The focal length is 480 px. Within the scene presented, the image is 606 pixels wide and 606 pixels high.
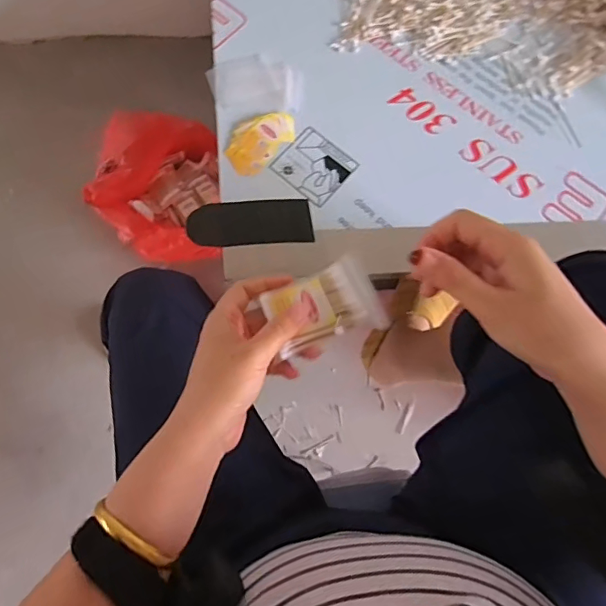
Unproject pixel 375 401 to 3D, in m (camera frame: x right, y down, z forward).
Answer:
(0.142, 0.198, 1.087)

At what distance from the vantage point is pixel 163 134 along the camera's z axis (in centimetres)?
97.3

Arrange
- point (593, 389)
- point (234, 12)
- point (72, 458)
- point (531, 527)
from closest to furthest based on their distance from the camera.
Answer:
point (593, 389)
point (531, 527)
point (234, 12)
point (72, 458)

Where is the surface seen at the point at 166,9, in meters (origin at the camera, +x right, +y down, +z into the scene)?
(-0.321, -0.693, 1.021)

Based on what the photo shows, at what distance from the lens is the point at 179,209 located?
1006 mm

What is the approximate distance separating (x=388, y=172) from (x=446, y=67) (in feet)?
0.617

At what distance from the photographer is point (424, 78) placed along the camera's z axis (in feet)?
2.366

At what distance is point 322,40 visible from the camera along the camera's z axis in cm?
71.3

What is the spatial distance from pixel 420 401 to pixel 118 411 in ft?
2.354

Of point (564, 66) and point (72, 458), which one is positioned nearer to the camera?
point (564, 66)

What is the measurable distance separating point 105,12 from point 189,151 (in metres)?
0.399

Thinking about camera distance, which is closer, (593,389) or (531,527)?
(593,389)

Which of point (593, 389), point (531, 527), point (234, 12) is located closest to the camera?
point (593, 389)

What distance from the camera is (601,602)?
17.24 inches

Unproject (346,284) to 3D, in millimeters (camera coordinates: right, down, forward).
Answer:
(32, -17, 386)

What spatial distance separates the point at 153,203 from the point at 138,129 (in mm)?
159

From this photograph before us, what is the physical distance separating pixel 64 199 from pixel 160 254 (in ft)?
1.027

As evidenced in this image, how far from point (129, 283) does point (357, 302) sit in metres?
0.307

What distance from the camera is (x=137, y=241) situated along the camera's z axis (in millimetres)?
922

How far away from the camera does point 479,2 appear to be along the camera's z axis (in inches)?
29.65

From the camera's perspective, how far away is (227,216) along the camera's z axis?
63.4 cm

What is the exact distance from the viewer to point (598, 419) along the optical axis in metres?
0.322

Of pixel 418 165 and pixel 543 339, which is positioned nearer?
pixel 543 339
